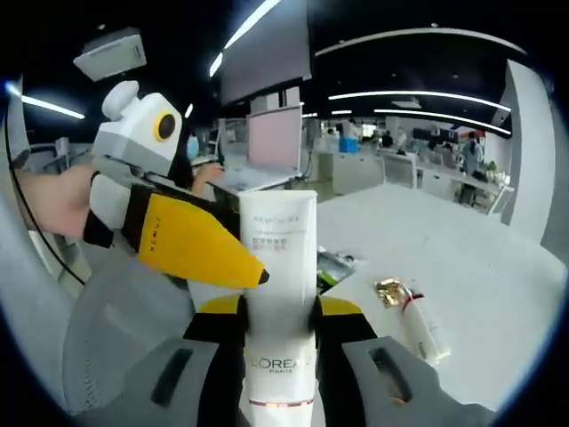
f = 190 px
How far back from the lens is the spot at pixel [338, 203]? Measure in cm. 76.0 cm
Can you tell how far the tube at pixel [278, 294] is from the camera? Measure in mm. 97 mm
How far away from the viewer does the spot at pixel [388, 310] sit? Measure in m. 0.259 m
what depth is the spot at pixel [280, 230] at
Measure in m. 0.095 m
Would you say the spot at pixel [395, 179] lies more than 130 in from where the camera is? no
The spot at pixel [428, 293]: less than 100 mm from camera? no
